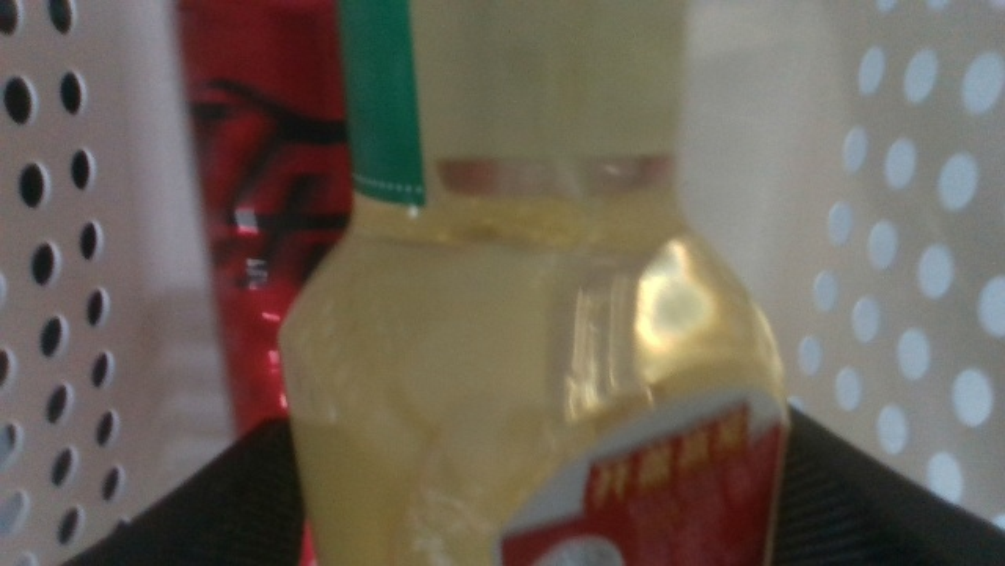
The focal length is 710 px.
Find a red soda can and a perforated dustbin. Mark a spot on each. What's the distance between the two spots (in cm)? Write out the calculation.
Red soda can: at (259, 189), depth: about 19.5 cm
Perforated dustbin: at (927, 206), depth: about 18.8 cm
Difference across the image: about 17.8 cm
Depth difference = 19.5 - 18.8 = 0.7 cm
Total distance = sqrt(difference across the image^2 + depth difference^2) = sqrt(17.8^2 + 0.7^2) = 17.8 cm
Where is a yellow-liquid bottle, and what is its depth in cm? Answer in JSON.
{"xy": [534, 316], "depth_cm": 15.6}
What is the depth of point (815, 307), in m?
0.198
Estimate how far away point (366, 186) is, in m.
0.194
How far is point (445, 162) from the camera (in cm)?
18.8
